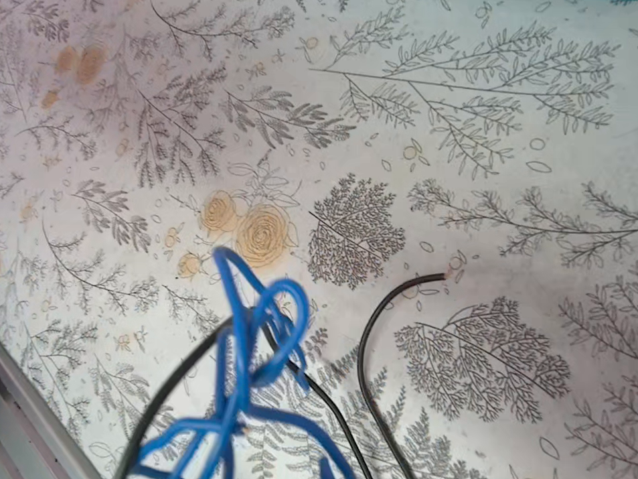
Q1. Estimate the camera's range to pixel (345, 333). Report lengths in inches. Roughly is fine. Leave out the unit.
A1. 10

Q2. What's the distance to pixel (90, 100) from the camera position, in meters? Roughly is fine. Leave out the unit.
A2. 0.39

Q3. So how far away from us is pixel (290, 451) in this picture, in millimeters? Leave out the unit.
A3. 237

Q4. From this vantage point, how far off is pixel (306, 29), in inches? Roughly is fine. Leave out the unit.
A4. 12

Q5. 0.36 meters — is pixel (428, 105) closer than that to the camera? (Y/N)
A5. Y

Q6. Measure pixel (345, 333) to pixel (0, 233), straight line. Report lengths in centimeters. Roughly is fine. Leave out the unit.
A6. 35

